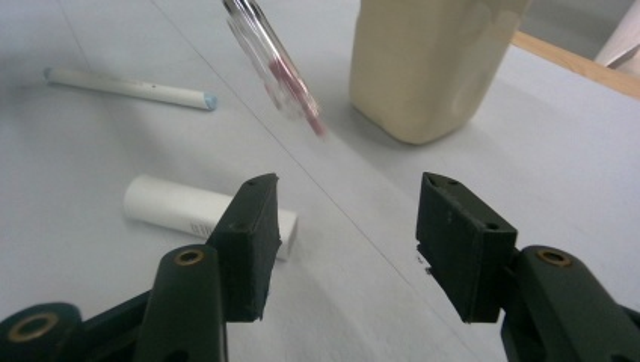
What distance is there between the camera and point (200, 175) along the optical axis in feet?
0.682

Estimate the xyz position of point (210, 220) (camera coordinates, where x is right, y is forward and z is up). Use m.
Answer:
(-0.053, 0.161, -0.020)

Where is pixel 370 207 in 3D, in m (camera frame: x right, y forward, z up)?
(0.031, 0.196, -0.016)

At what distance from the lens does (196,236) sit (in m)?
0.176

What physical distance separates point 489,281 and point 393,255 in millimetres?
103

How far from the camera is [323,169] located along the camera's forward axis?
8.51 inches

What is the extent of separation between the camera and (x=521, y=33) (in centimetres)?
43.1

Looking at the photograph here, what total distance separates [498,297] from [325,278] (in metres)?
0.100

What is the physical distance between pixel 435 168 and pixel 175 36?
28.7 centimetres

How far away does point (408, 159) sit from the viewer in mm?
227

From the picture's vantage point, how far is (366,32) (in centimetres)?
21.0

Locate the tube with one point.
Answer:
[275,68]

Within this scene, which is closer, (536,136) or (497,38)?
(497,38)

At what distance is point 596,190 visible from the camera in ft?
0.705

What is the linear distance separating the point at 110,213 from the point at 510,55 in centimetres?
38.9

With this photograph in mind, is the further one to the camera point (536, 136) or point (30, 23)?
point (30, 23)

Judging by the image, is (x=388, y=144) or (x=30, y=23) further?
(x=30, y=23)

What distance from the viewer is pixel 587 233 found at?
19.1cm
